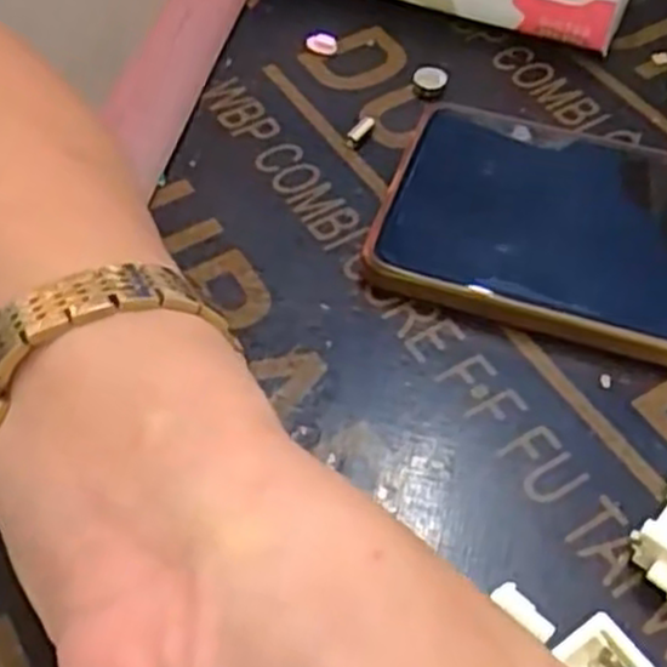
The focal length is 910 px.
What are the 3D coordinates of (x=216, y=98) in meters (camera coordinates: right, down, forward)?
(-0.041, -0.082, 0.313)

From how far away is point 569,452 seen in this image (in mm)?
236

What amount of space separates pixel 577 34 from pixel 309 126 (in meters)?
0.101

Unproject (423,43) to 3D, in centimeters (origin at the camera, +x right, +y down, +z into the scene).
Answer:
(3.3, -10.8, 33.5)

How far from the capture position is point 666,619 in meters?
0.211

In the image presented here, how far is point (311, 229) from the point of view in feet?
0.921

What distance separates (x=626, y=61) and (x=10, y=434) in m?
0.261

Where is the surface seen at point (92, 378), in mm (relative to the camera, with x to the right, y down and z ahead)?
(-43, 8, 161)

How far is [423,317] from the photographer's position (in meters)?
0.262

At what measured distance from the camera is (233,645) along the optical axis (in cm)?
12.1

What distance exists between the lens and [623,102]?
1.040 ft

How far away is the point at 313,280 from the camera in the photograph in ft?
0.883

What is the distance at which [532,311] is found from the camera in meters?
0.251

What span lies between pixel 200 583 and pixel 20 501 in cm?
4.8

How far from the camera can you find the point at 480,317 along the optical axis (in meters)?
0.257
